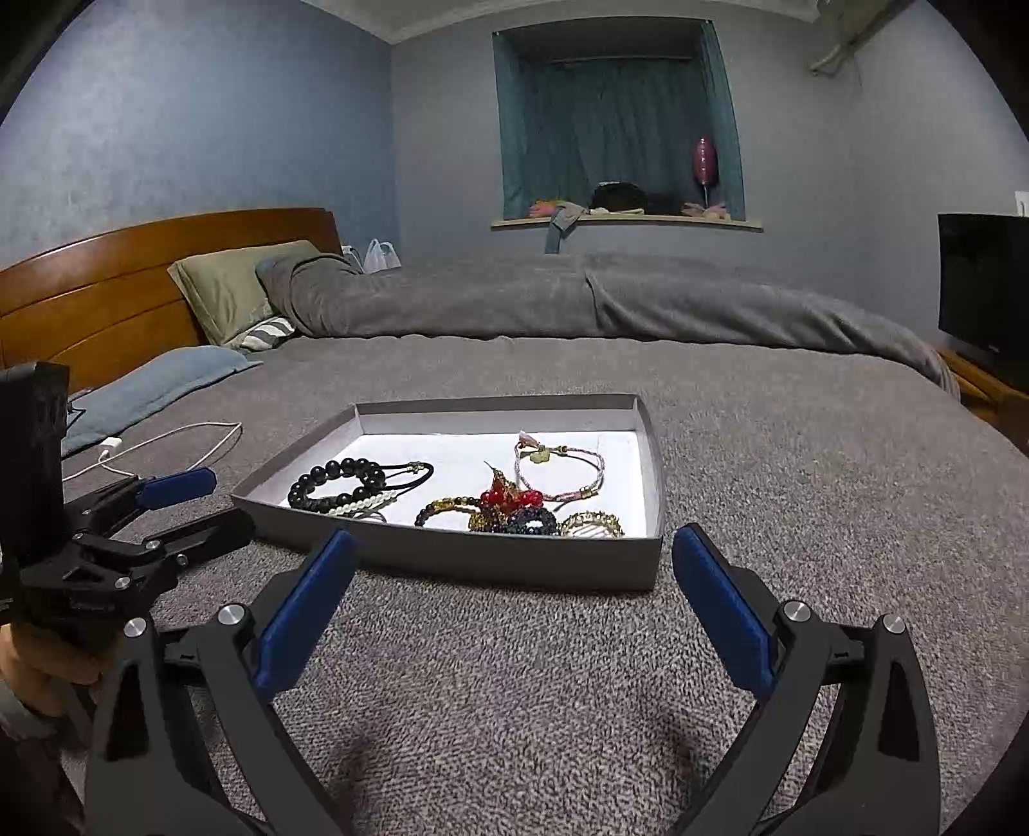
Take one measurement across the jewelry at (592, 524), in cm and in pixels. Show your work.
Actual size ≈ 3.6 cm
Edge pixels: (561, 523), (620, 525)
Size in the image = √((620 − 561)² + (525 − 523)²) = 59 px
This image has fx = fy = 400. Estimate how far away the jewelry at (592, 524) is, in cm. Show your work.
Distance = focal length × actual size / size in the image = 400 × 3.6 / 59 = 24.4 cm
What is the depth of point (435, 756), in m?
0.10
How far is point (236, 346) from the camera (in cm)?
101.3
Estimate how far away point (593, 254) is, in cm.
125.0
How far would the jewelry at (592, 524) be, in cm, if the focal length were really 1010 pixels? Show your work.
Distance = focal length × actual size / size in the image = 1010 × 3.6 / 59 = 61.6 cm
